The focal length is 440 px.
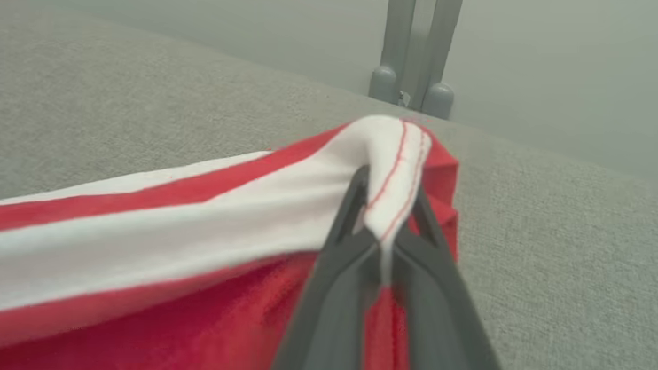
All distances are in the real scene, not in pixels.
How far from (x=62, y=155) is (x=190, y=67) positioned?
0.134 m

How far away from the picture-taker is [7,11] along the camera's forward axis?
422mm

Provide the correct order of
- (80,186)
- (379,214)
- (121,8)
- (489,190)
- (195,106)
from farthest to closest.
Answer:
1. (121,8)
2. (195,106)
3. (489,190)
4. (80,186)
5. (379,214)

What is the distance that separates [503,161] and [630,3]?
32.0cm

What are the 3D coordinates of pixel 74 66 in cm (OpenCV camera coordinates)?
(-19.6, -9.3, 34.8)

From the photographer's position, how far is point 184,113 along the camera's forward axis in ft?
1.023

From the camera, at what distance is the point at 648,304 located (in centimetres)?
22.8

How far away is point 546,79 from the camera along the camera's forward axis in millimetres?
549

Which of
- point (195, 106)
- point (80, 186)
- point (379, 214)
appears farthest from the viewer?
point (195, 106)

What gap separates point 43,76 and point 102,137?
0.312ft

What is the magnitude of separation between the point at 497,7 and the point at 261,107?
14.22 inches

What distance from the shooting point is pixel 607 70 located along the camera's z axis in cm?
51.0

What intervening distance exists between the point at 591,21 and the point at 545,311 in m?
0.421

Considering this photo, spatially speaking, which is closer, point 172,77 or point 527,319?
point 527,319

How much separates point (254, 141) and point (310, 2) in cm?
39.6

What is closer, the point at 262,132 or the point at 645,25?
the point at 262,132

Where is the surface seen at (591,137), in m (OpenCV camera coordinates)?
(0.369, -0.065, 0.577)

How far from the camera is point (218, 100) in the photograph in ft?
1.082

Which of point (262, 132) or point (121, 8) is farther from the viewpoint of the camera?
point (121, 8)

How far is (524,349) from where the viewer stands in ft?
0.673

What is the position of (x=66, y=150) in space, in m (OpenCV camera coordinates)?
(-0.157, -0.021, 0.275)

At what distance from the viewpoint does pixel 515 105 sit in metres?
0.591

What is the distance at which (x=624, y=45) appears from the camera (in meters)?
0.483
